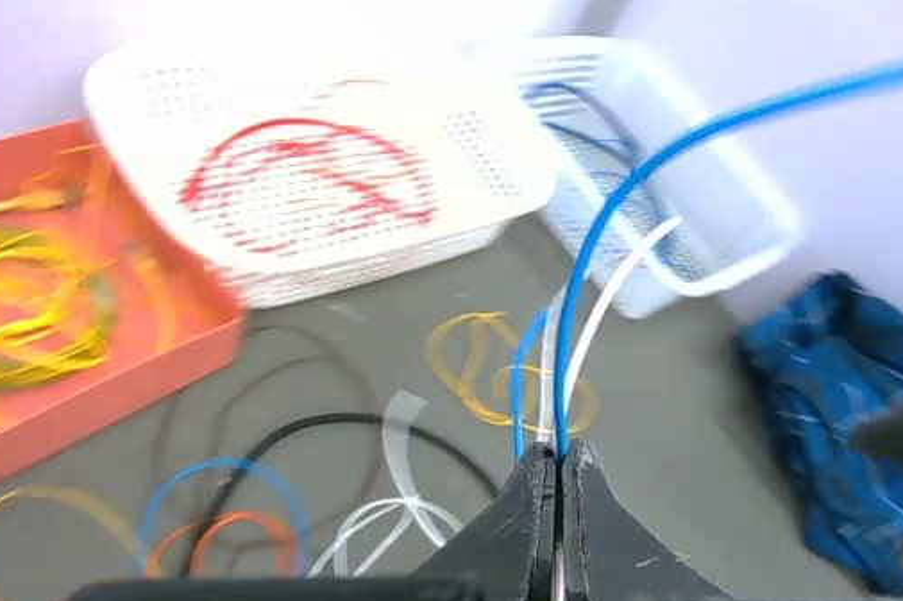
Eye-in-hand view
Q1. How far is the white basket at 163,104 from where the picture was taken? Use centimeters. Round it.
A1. I'd estimate 58cm.

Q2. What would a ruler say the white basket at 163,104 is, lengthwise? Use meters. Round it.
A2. 0.36m or so.

